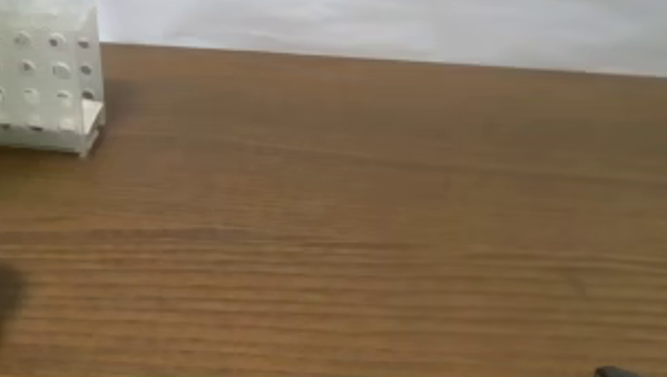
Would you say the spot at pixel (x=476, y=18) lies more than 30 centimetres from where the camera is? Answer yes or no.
yes
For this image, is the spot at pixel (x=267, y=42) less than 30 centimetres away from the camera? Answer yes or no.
no
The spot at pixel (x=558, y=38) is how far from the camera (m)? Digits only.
0.633
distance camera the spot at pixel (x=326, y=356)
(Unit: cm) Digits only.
33.6
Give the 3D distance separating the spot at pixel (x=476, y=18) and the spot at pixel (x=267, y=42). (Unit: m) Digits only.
0.176
